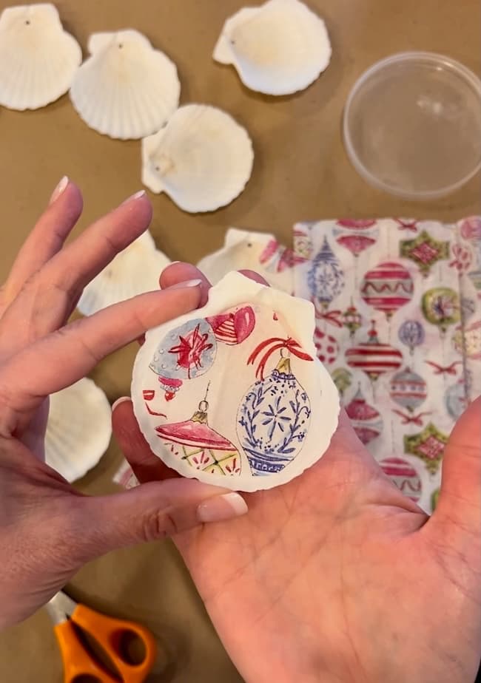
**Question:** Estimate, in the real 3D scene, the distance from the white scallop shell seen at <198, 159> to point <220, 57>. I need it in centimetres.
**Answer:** 6.4 centimeters

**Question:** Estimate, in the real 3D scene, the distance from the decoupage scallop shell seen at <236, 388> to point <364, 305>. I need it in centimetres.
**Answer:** 13.3 centimeters

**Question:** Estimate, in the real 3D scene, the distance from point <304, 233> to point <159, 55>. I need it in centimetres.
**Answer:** 13.2 centimeters

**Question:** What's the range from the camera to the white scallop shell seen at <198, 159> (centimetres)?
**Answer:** 52.3 centimeters

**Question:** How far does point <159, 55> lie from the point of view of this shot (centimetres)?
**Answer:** 53.5 centimeters

